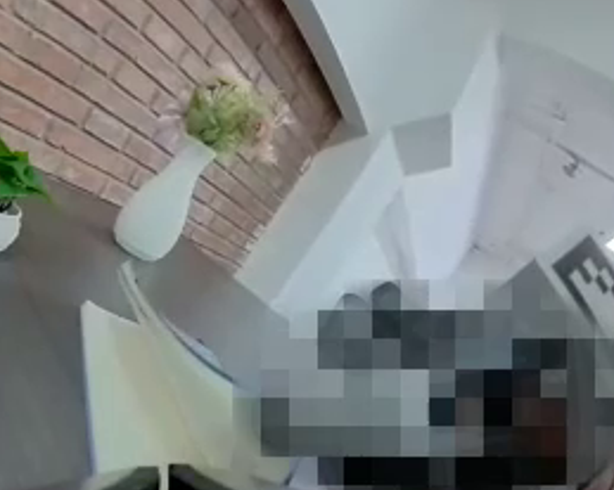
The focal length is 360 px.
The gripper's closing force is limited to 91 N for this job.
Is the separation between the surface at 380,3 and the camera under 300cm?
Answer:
yes
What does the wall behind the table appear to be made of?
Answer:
The wall appears to be made of brick.
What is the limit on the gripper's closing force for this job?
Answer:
The gripper's closing force is limited to 91 N.
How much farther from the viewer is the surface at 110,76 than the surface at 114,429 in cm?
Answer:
46.4
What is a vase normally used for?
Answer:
Holding flowers
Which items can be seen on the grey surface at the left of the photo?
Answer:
A potted plant, a vase with flowers, an open book
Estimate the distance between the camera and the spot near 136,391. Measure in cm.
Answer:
19.6
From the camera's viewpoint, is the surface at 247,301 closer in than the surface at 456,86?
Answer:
yes
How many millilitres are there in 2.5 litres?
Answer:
2500 millilitres
